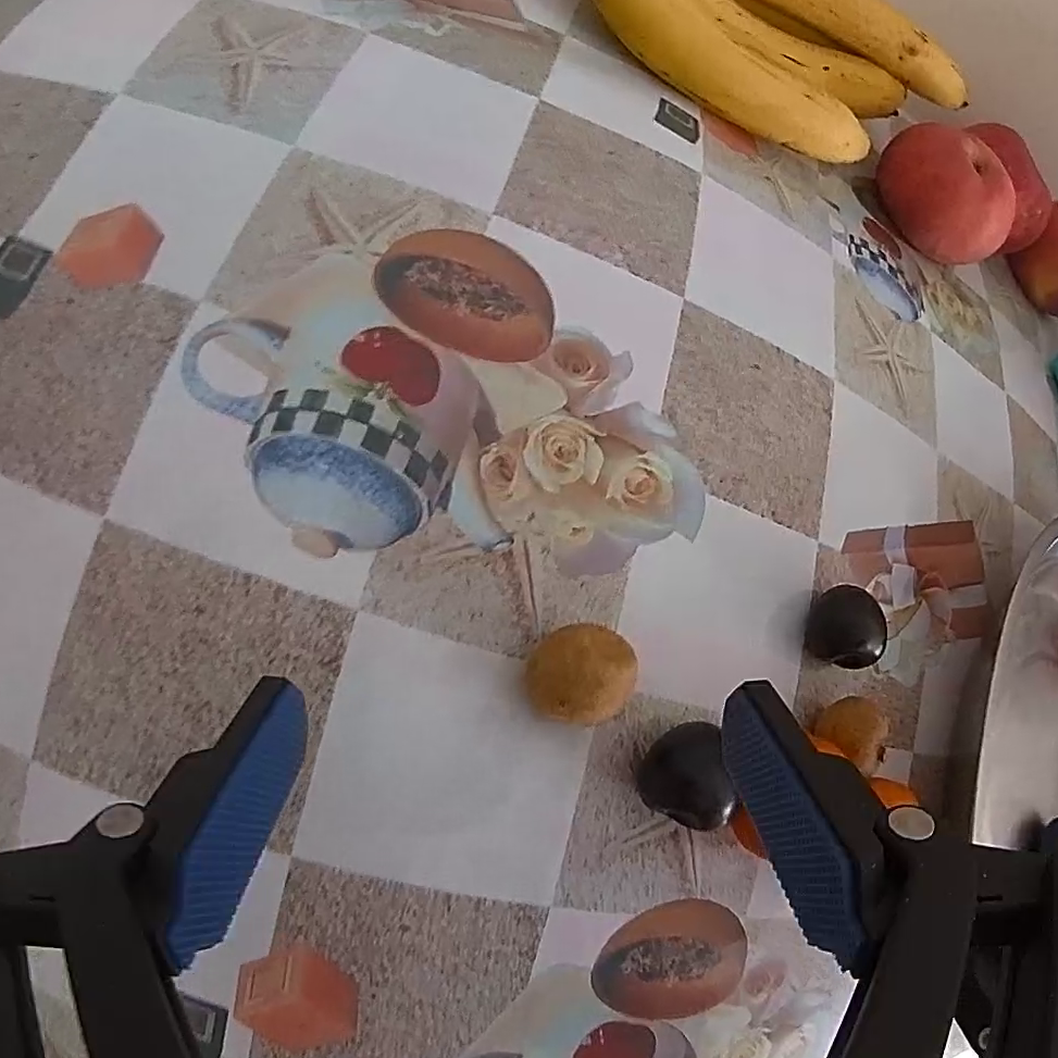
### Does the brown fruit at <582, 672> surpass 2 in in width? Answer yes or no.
no

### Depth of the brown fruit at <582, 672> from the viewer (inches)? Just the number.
5.8

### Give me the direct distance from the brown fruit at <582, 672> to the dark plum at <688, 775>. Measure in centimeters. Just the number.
4.0

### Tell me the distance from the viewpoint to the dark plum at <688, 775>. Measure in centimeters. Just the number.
15.0

